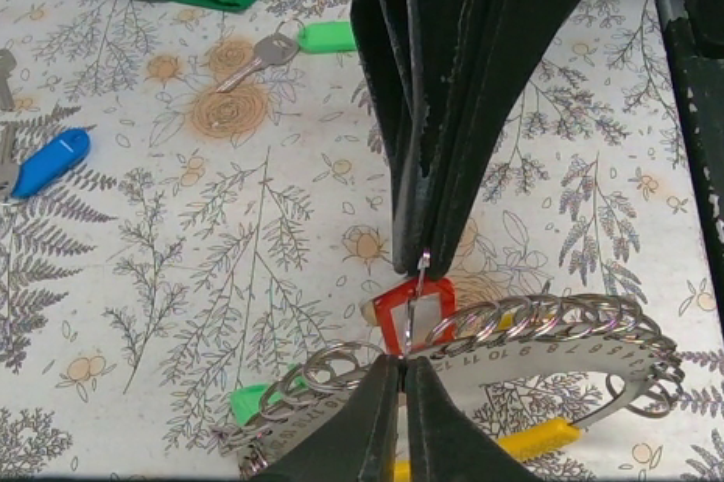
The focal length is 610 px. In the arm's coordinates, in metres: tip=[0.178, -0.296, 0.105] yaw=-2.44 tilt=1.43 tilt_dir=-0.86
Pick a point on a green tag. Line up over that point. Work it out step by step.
Green tag: pixel (319, 38)
Spot straight below the gripper: (420, 467)
Gap right in the image ≈ -0.054 m
Gap up in the image ≈ 0.235 m
Image right, in the arm's axes = (cos(yaw), sin(yaw)) = (cos(-2.44), sin(-2.44)) = (-0.764, -0.645)
Image up, in the arm's axes = (-sin(yaw), cos(yaw)) = (0.645, -0.764)
Move = gap right · image right + gap up · image up = -0.054 · (-0.764, -0.645) + 0.235 · (0.645, -0.764) = (0.193, -0.145) m
Target = tip + move = (0.178, -0.296) + (0.193, -0.145) = (0.371, -0.441) m
Length of the move = √(0.193² + (-0.145)²) = 0.241 m
Lined up to begin with (within 0.02 m)? 0.241 ≥ 0.02, so no
